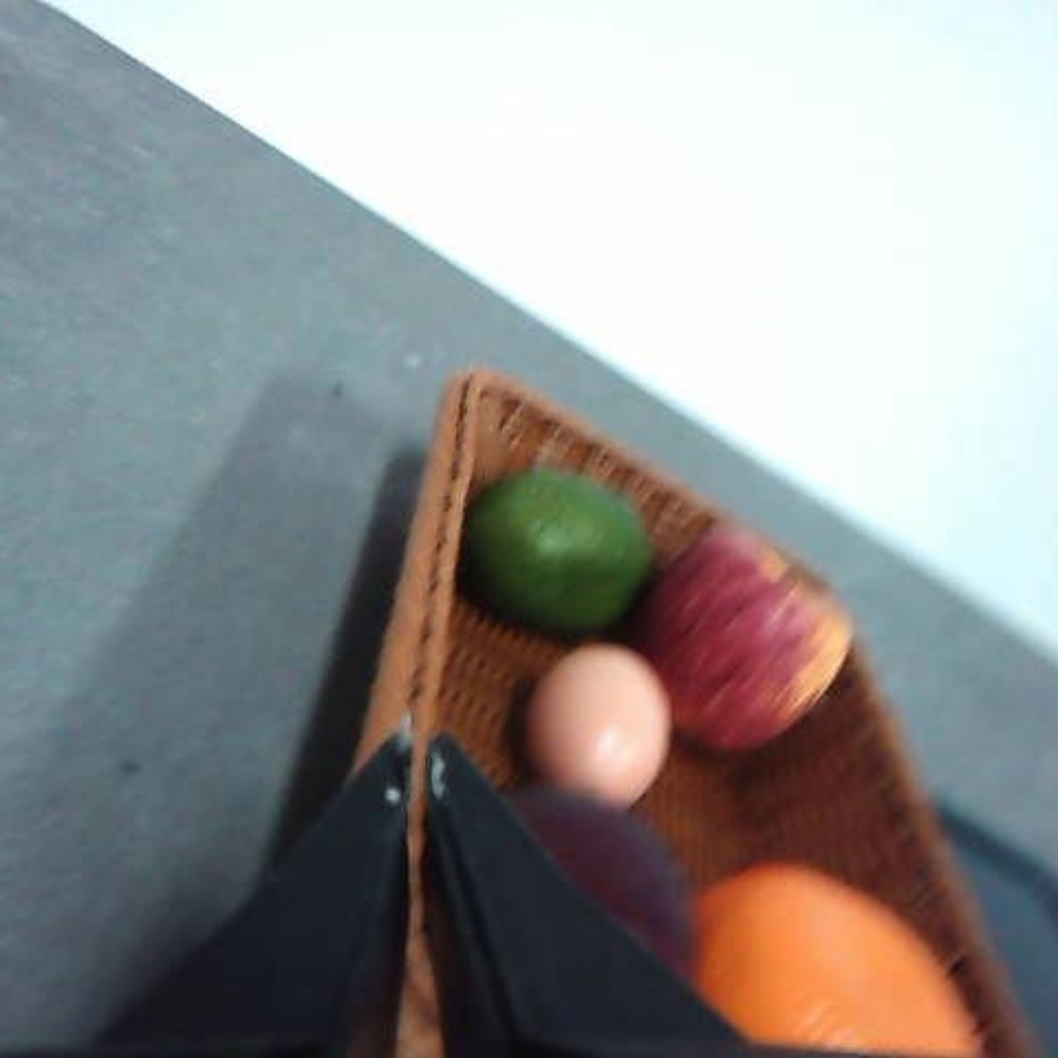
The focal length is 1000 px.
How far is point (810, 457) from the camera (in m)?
0.766
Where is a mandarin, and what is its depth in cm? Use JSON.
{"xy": [829, 970], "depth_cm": 22.7}
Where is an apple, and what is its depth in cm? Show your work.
Position in the image: (746, 640)
Endpoints: (656, 583), (808, 710)
Apparent size = √((808 − 656)² + (710 − 583)²) = 198 px
Physical size ≈ 6.9 cm
Distance from the camera = focal length × physical size / apparent size = 1000 × 6.9 / 198 = 34.8 cm
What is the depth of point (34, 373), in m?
0.350
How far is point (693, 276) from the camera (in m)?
0.708
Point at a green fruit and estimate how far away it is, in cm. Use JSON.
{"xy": [556, 552], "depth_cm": 34.4}
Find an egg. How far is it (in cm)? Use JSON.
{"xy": [598, 724], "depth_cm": 29.4}
